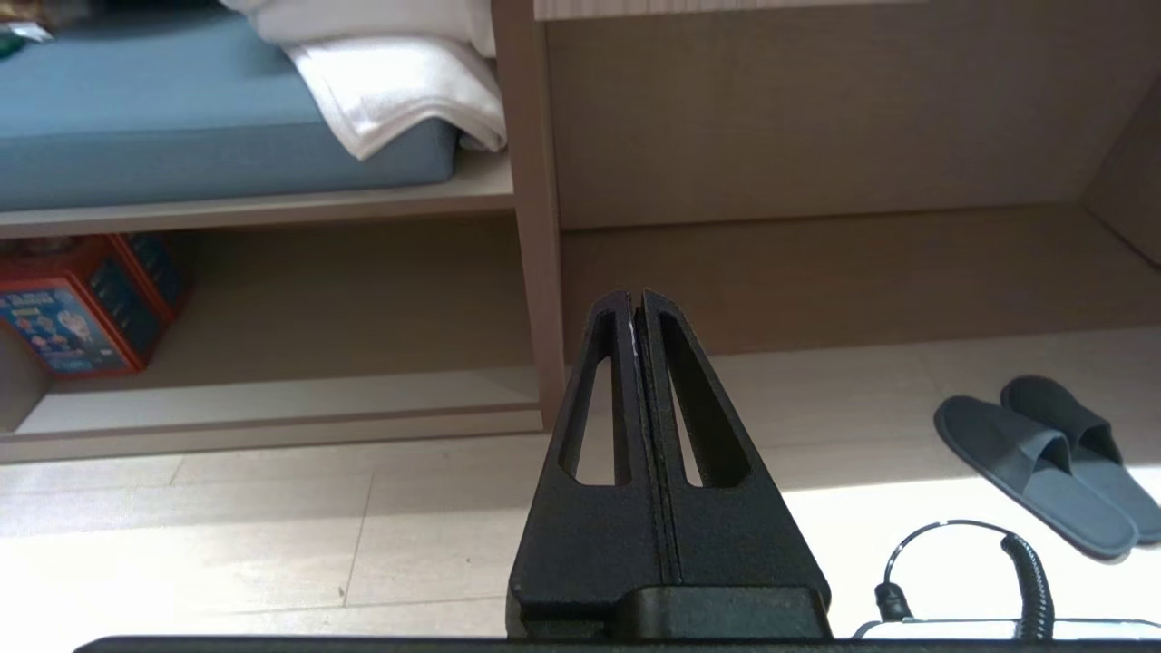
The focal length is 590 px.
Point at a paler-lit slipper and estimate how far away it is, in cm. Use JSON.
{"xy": [1034, 395], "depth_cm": 89.9}
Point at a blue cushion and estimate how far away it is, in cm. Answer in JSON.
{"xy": [159, 112], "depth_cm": 59.6}
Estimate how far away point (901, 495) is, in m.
0.829
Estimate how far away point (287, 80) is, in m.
0.622
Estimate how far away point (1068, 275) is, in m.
1.135
